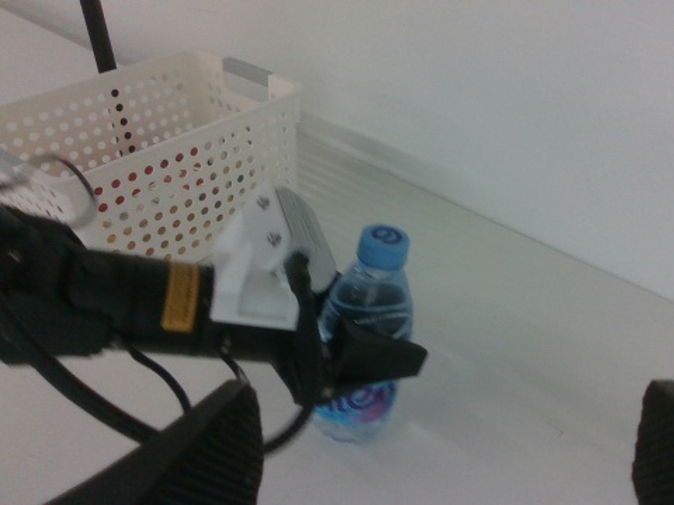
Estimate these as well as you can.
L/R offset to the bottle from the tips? It's 1.5 in left.
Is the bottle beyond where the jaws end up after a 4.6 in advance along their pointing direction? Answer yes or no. yes
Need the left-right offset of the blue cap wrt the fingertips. Looks like 1.1 in left.
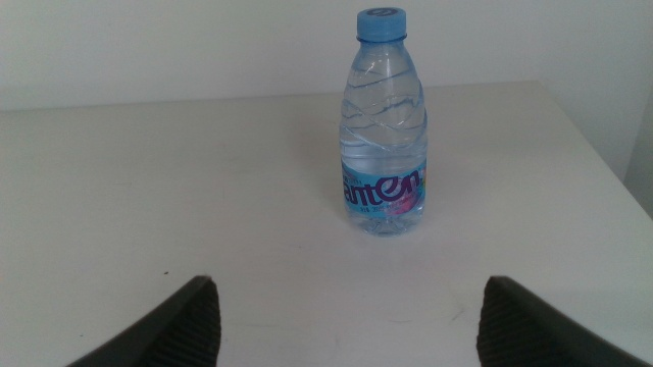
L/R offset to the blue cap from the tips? It's 1.0 in right.
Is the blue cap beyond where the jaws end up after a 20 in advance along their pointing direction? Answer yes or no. no
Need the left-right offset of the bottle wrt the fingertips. Looks like 1.2 in right.
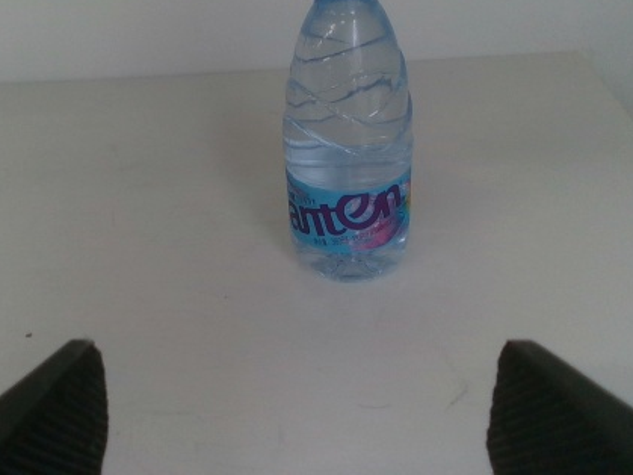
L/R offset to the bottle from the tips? It's 1.2 in right.
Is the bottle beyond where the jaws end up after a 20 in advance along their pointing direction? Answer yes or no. no
